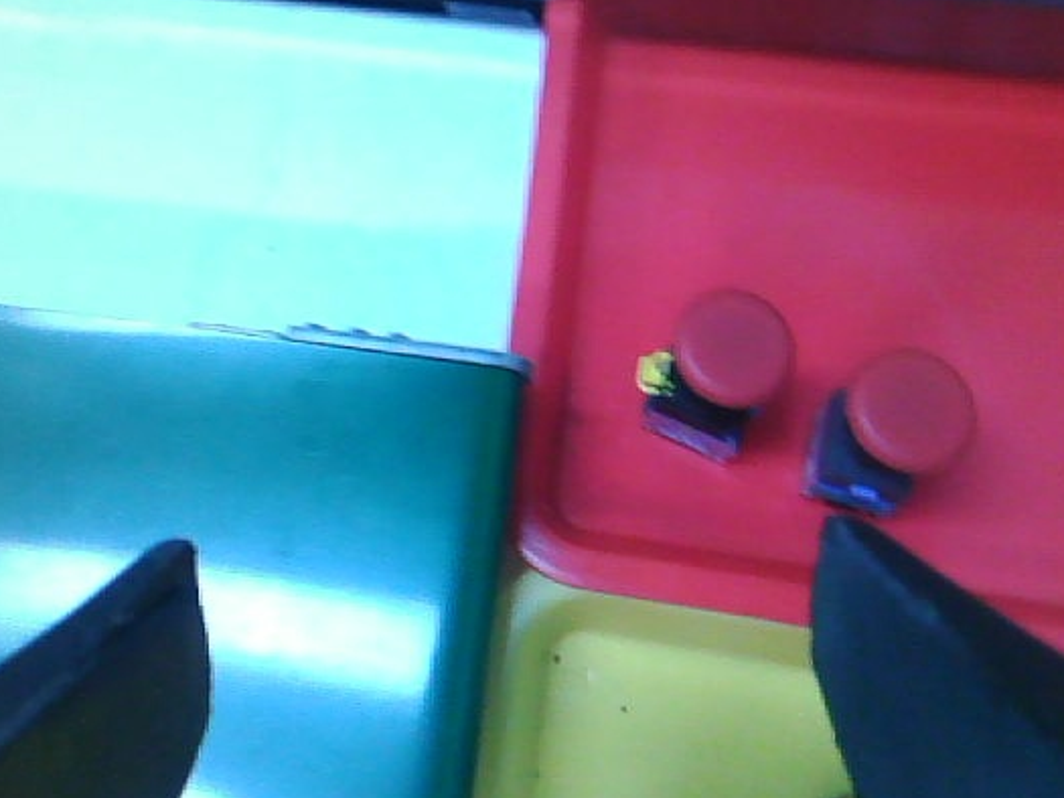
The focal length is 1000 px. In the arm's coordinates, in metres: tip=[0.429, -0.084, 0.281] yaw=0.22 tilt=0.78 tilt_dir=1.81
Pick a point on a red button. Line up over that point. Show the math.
Red button: at (908, 402)
Going straight down, the gripper lands at: (542, 720)
Offset right in the picture ≈ 0.114 m
Offset up in the picture ≈ 0.082 m
Picture right, in the arm's axes = (cos(yaw), sin(yaw)) = (cos(0.22), sin(0.22)) = (0.976, 0.218)
Picture up, in the arm's axes = (-sin(yaw), cos(yaw)) = (-0.218, 0.976)
Move = offset right × picture right + offset up × picture up = 0.114 × (0.976, 0.218) + 0.082 × (-0.218, 0.976) = (0.093, 0.105) m
Goal = tip + move = (0.429, -0.084) + (0.093, 0.105) = (0.522, 0.021) m
Distance to move = √(0.093² + 0.105²) = 0.140 m
Lined up already (within 0.02 m)? 0.140 ≥ 0.02, so no
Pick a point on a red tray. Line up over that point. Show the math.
Red tray: at (815, 148)
Going straight down, the gripper lands at: (542, 720)
Offset right in the picture ≈ 0.121 m
Offset up in the picture ≈ 0.216 m
Picture right, in the arm's axes = (cos(yaw), sin(yaw)) = (cos(0.22), sin(0.22)) = (0.976, 0.218)
Picture up, in the arm's axes = (-sin(yaw), cos(yaw)) = (-0.218, 0.976)
Move = offset right × picture right + offset up × picture up = 0.121 × (0.976, 0.218) + 0.216 × (-0.218, 0.976) = (0.071, 0.237) m
Goal = tip + move = (0.429, -0.084) + (0.071, 0.237) = (0.500, 0.153) m
Distance to move = √(0.071² + 0.237²) = 0.247 m
Lined up already (within 0.02 m)? 0.247 ≥ 0.02, so no
